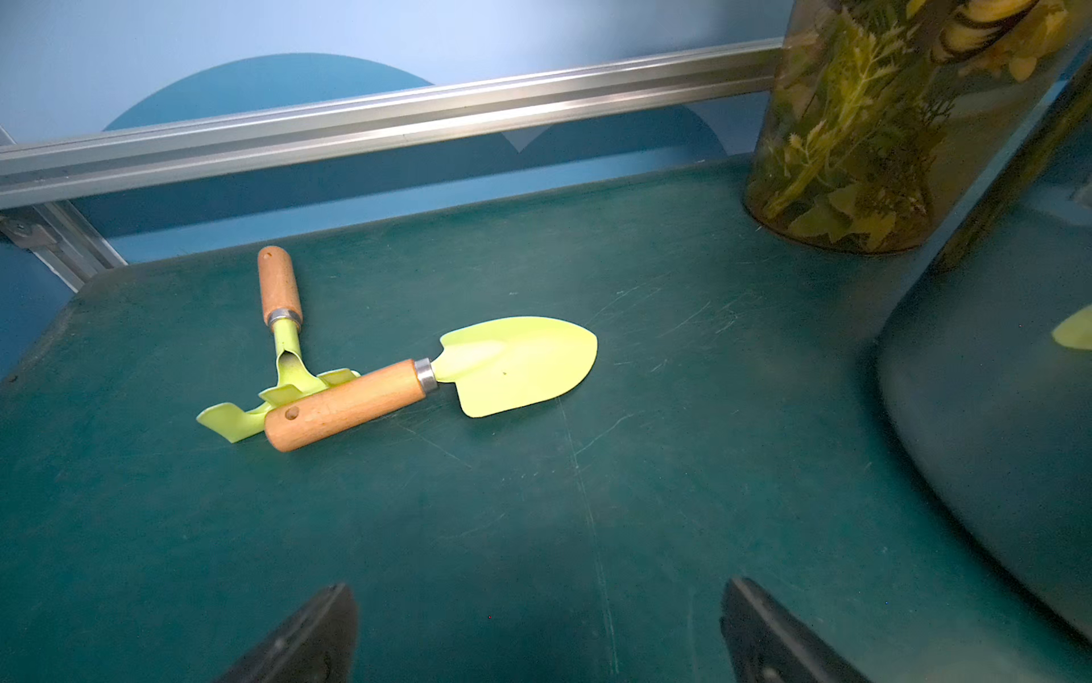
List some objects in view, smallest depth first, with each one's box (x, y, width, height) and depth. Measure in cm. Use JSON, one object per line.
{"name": "yellow-green garden trowel", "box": [265, 316, 332, 135], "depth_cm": 20.4}
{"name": "leaf-patterned cylindrical container", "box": [745, 0, 347, 253], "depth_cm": 23.6}
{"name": "yellow-green garden trowel", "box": [196, 246, 163, 197], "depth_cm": 25.1}

